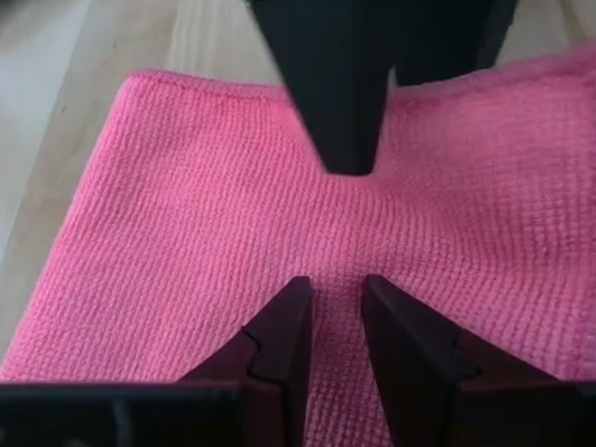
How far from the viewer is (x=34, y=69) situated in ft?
0.595

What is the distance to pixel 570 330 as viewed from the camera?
0.317 ft

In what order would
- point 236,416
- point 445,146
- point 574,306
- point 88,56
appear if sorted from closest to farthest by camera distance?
point 236,416, point 574,306, point 445,146, point 88,56

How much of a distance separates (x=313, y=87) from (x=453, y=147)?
56 millimetres

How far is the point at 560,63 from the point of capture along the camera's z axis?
11.9 cm

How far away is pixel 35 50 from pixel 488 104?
0.188 meters

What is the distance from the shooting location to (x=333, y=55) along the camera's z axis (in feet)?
0.247

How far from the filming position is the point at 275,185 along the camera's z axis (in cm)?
12.9

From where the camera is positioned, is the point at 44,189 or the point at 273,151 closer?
the point at 273,151

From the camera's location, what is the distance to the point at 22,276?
14.1 cm

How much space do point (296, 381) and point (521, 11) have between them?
135 millimetres

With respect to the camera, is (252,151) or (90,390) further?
(252,151)

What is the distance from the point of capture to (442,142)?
0.120m

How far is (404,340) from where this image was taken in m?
0.076

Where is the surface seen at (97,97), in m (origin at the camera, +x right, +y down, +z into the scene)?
(-0.079, -0.050, 0.166)

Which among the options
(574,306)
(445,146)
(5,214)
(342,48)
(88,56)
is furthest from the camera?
(88,56)

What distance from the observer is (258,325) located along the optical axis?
0.076 m

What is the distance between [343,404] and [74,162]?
12.6cm

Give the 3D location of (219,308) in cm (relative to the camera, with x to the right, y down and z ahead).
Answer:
(-2.2, 2.4, 11.8)

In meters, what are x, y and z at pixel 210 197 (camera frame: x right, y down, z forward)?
(-0.027, -0.008, 0.132)

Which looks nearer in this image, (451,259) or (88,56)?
(451,259)

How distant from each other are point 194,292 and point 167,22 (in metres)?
0.116
